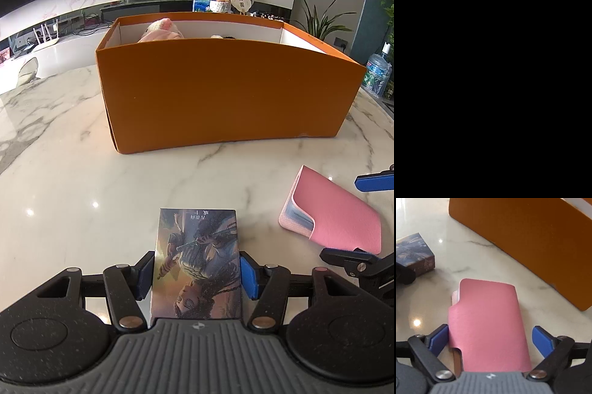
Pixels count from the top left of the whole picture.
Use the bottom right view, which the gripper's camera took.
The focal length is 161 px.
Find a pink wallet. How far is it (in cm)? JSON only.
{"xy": [487, 321], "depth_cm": 13.3}
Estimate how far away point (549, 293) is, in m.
0.221
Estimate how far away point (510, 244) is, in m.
0.227
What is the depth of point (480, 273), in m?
0.211
